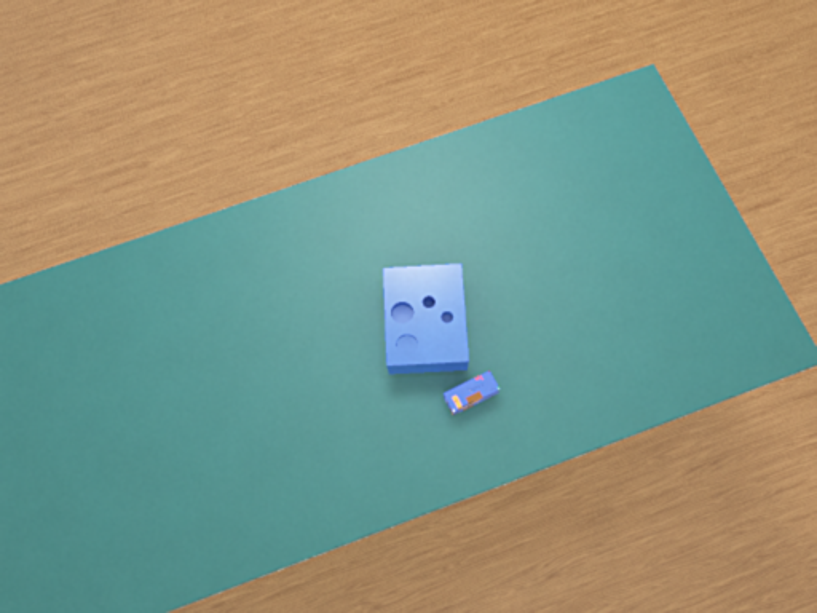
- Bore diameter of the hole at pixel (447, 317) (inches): 0.7 inches
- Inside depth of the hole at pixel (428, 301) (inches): 0.8 inches
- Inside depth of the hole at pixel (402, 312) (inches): 0.6 inches
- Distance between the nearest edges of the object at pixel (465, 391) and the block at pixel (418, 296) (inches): 0.7 inches
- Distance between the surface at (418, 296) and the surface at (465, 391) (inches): 5.5 inches
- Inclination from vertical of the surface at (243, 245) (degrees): 90°
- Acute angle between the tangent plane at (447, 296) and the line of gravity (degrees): 90°
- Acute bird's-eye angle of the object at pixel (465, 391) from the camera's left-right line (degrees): 26°
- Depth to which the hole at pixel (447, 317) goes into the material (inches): 0.6 inches
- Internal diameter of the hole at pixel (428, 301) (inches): 0.7 inches
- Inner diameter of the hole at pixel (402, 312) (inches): 1.2 inches
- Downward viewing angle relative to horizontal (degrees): 71°
